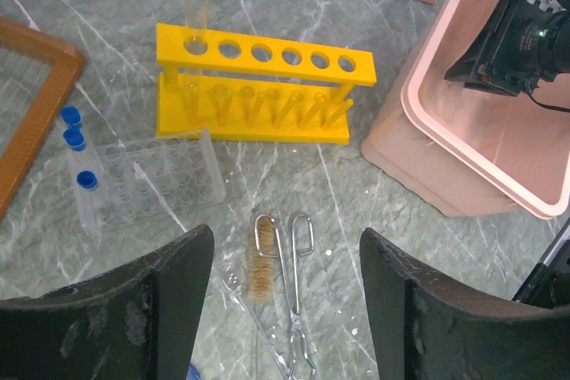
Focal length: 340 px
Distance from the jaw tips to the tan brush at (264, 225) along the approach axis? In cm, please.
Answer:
13.6 cm
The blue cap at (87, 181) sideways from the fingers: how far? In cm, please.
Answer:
left: 16.4 cm
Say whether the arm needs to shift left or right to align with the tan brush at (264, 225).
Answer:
left
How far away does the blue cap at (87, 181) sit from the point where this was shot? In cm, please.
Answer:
27.0 cm
